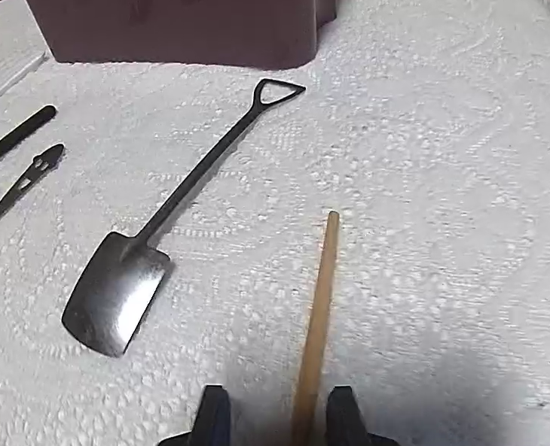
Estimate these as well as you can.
which one is more distant the thin wooden chopstick located at (x=320, y=296) or the surface at (x=343, y=65)
1) the thin wooden chopstick located at (x=320, y=296)
2) the surface at (x=343, y=65)
2) the surface at (x=343, y=65)

The thin wooden chopstick located at (x=320, y=296) is how far from the steel shovel-shaped spoon located at (x=120, y=289)?
1) 69 mm
2) 48 mm
1) 69 mm

Next: the surface at (x=251, y=362) or the white-covered bench located at (x=469, y=219), which is closer to the camera?
1) the white-covered bench located at (x=469, y=219)
2) the surface at (x=251, y=362)
2) the surface at (x=251, y=362)

does the steel shovel-shaped spoon located at (x=120, y=289) sit further than 70 mm away from the lens
1) Yes
2) No
1) Yes

In terms of distance from the camera, does the surface at (x=507, y=387) exceed the surface at (x=163, y=317)?
1) No
2) Yes
1) No

